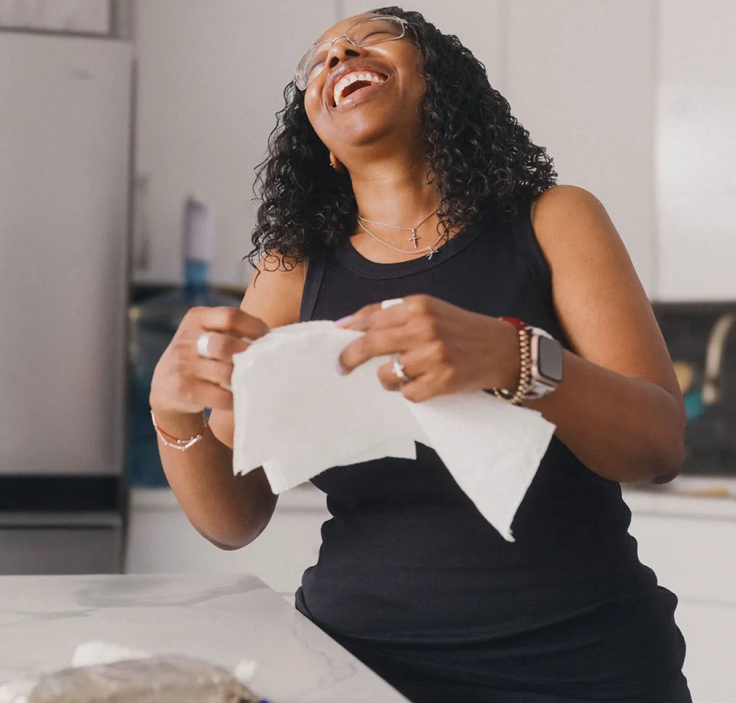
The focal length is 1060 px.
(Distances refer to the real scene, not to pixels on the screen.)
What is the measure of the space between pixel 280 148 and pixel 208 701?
30.8 inches

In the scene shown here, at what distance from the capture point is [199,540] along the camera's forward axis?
7.12ft

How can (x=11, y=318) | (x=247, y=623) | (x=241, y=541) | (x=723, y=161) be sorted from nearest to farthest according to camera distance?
1. (x=247, y=623)
2. (x=241, y=541)
3. (x=11, y=318)
4. (x=723, y=161)

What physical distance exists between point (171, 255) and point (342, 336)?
185 centimetres

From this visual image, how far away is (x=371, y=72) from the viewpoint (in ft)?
3.41

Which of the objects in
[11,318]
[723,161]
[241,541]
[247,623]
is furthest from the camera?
[723,161]

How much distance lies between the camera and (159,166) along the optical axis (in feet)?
7.98

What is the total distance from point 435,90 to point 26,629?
2.09ft

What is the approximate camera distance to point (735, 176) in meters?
2.51

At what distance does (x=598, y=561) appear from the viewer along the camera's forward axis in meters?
0.90

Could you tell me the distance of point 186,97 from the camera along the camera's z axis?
2.44 m

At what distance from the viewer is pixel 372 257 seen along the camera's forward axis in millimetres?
1084

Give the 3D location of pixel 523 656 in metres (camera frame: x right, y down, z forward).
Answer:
(0.12, 0.24, 0.84)

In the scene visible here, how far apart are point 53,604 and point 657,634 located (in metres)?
0.52

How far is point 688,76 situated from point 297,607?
2.03 metres

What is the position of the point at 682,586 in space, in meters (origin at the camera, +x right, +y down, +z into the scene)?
(0.64, 0.48, 2.15)

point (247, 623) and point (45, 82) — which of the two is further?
point (45, 82)

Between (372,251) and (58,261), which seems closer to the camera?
(372,251)

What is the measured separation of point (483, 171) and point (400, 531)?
1.23 ft

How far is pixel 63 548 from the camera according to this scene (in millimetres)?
1986

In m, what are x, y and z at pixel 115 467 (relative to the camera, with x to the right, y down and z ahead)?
(-0.49, 0.23, 2.10)

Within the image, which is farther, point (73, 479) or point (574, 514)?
point (73, 479)

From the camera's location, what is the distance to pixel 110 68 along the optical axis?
211 cm
